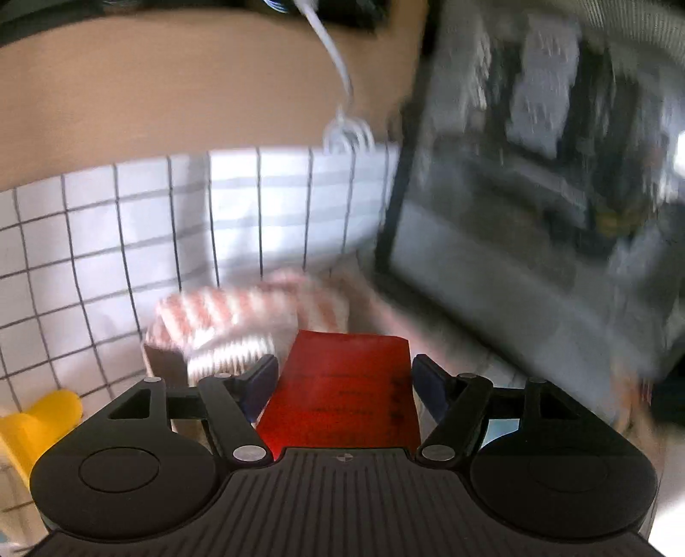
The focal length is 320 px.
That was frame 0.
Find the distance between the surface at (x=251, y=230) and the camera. ~29.2cm
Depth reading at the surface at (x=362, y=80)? ~29.5cm
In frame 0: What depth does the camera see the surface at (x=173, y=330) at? ~20.2cm
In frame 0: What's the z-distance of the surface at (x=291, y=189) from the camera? ~28.1cm
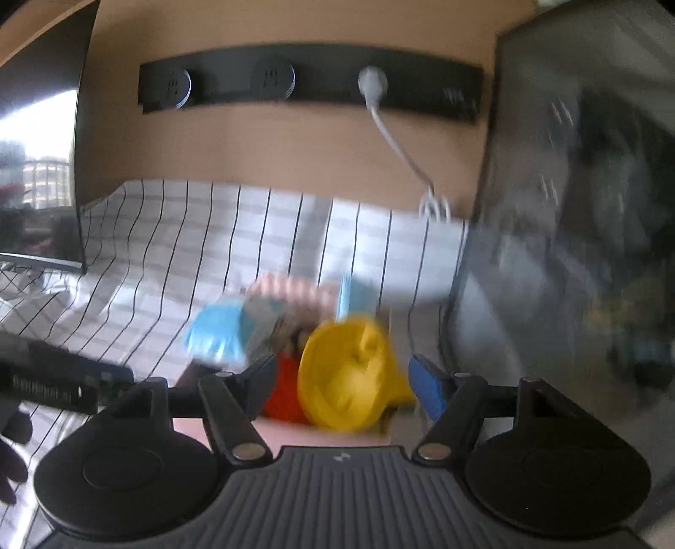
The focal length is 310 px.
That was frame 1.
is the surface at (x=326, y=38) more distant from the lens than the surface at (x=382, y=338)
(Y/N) Y
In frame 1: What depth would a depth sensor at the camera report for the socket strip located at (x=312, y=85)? ~31.8cm
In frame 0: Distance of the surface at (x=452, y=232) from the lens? ~29.8cm
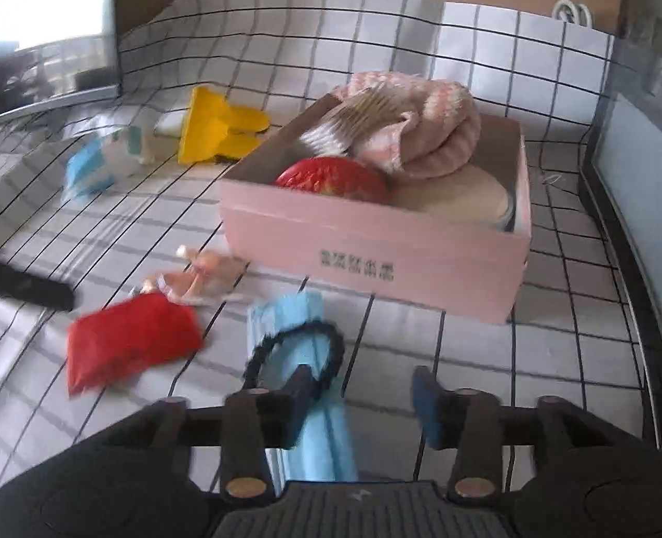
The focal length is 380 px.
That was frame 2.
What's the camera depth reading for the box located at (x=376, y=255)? ~21.8cm
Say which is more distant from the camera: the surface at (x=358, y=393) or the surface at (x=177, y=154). the surface at (x=177, y=154)
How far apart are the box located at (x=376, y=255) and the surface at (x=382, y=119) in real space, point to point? ~10.6cm
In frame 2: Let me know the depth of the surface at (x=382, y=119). ~25.7cm
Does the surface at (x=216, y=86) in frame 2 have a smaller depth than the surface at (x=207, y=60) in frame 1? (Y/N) N
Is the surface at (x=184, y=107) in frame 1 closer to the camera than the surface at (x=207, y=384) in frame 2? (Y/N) N
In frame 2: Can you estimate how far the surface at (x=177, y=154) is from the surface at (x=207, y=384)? ~30.4cm
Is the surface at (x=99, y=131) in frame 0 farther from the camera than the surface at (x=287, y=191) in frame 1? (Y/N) N
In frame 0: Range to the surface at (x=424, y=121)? ~27.8cm
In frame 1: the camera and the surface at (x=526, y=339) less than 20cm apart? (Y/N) N
